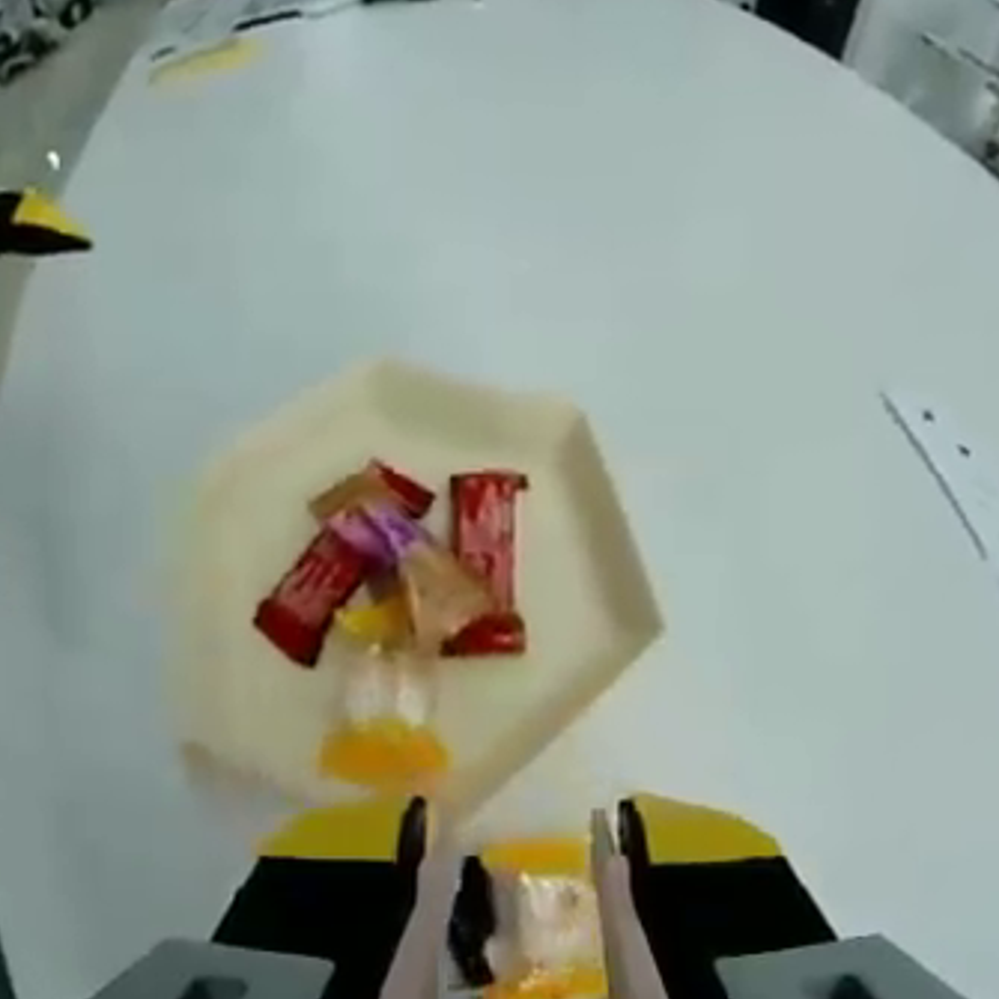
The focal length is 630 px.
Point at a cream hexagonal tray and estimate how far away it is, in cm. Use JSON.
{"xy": [249, 708], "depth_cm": 24.5}
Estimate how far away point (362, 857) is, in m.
0.080
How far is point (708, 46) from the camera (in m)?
0.745
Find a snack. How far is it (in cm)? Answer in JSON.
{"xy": [481, 493], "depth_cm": 28.4}
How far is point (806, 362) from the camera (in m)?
0.377
